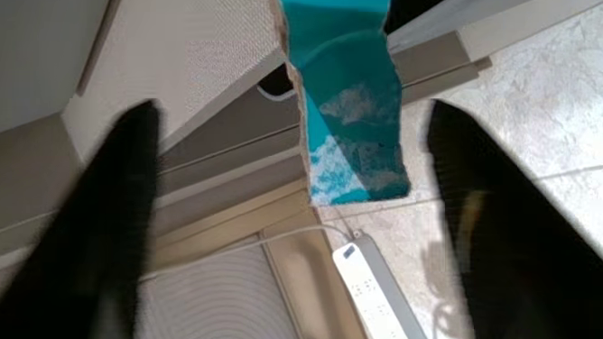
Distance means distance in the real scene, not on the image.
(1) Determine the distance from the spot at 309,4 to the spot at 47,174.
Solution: about 13.4 in
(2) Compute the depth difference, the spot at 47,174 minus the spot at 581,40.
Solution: about -6.4 in
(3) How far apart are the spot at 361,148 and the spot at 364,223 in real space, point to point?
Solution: about 34.3 in
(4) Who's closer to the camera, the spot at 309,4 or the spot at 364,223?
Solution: the spot at 309,4
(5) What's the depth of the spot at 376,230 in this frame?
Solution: about 37.7 in
